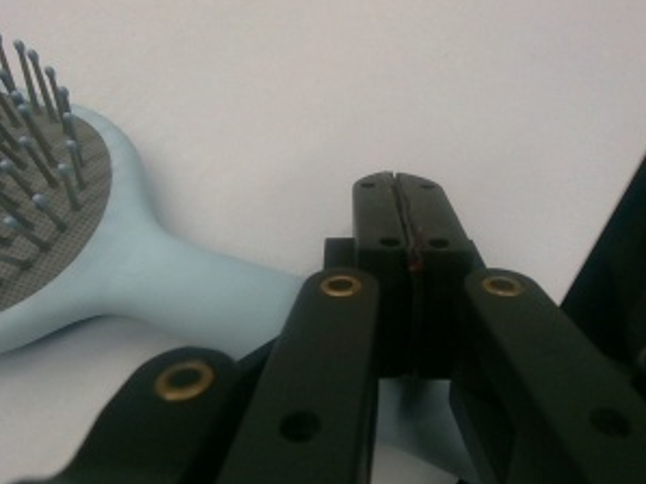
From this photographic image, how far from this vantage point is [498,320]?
7.1cm

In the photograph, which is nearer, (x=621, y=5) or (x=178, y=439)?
(x=178, y=439)

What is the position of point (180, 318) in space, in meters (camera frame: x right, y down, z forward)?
(-0.039, 0.021, 0.134)

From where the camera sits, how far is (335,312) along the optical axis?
7.5 centimetres

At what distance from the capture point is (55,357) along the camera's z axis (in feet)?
0.527

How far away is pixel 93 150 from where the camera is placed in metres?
0.162

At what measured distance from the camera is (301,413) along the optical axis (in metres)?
0.056

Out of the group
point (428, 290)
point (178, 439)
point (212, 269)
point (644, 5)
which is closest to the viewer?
point (178, 439)

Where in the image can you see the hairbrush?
(9,217)

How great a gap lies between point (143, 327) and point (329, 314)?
0.108 meters

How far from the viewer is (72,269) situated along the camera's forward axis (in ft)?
0.485

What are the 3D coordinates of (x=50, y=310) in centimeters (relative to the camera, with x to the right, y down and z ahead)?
(-8.0, 2.0, 14.6)

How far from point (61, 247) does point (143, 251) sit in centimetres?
2.5

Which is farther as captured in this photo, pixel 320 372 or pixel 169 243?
pixel 169 243

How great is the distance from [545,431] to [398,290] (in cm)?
4.4

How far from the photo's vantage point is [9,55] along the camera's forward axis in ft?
0.667

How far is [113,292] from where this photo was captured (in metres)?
0.145
